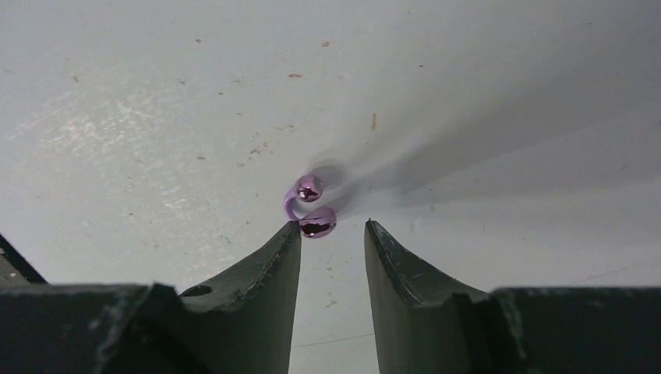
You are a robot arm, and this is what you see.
In gripper-forward terms, how far away is the glossy pale purple earbud near (317, 222) from the tips? Round it.
Answer: 1 cm
